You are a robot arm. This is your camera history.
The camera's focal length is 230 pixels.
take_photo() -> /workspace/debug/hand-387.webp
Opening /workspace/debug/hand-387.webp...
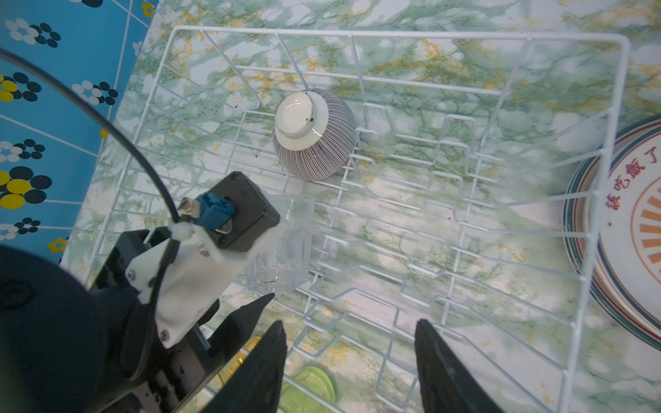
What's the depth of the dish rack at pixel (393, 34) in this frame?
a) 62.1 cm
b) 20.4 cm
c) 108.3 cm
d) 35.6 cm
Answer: b
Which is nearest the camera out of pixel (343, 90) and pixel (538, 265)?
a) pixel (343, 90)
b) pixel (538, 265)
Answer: b
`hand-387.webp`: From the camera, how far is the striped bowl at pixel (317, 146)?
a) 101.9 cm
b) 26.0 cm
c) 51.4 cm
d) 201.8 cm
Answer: b
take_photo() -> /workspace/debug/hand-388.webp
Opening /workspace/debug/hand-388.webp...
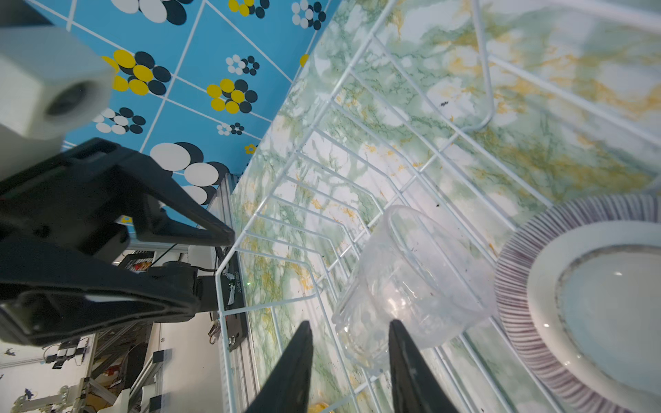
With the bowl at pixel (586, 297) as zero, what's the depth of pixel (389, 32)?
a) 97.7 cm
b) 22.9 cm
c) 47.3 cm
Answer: b
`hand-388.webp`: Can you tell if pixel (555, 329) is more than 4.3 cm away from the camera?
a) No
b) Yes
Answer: b
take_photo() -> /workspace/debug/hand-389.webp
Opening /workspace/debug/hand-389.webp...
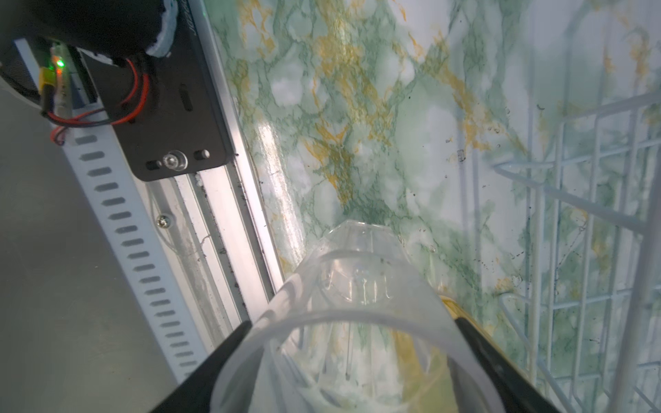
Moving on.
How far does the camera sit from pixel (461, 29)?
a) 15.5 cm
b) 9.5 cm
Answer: a
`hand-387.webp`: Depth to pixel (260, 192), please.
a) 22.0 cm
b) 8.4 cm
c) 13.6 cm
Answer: c
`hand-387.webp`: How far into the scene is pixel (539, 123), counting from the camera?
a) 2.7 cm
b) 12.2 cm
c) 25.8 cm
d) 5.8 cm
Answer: c
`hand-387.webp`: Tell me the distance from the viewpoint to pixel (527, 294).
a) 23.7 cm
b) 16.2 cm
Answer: a
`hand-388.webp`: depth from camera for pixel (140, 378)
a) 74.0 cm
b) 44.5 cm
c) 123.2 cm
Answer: a
